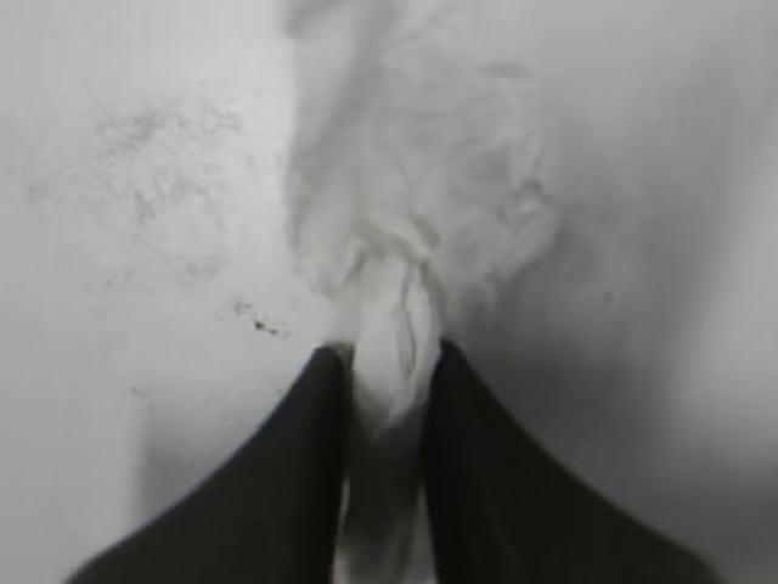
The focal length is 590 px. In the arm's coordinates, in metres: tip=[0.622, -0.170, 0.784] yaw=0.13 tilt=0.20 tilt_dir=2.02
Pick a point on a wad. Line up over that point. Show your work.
Wad: at (415, 206)
Spot straight below the gripper: (385, 395)
Offset right in the picture ≈ 0.005 m
Offset up in the picture ≈ 0.041 m
Picture right, in the arm's axes = (cos(yaw), sin(yaw)) = (cos(0.13), sin(0.13)) = (0.992, 0.130)
Picture up, in the arm's axes = (-sin(yaw), cos(yaw)) = (-0.130, 0.992)
Move = offset right × picture right + offset up × picture up = 0.005 × (0.992, 0.130) + 0.041 × (-0.130, 0.992) = (0.000, 0.041) m
Target = tip + move = (0.622, -0.170) + (0.000, 0.041) = (0.622, -0.129) m
Length of the move = √(0.000² + 0.041²) = 0.041 m
Lined up before the move (within 0.02 m)? 0.041 ≥ 0.02, so no
